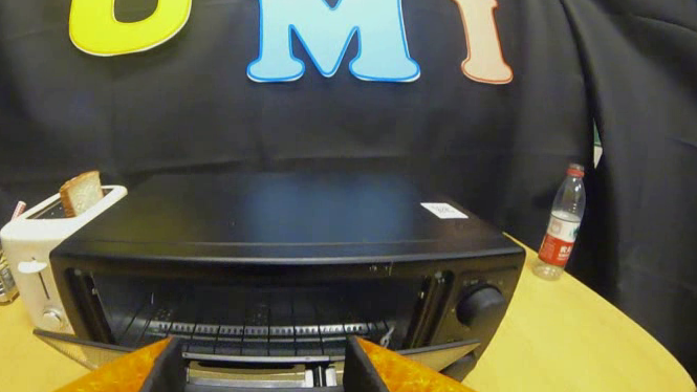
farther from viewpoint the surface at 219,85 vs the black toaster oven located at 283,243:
surface at 219,85
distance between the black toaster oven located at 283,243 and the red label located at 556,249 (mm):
487
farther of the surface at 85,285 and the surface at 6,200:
surface at 6,200
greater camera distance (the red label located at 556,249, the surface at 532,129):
surface at 532,129
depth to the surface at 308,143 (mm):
667
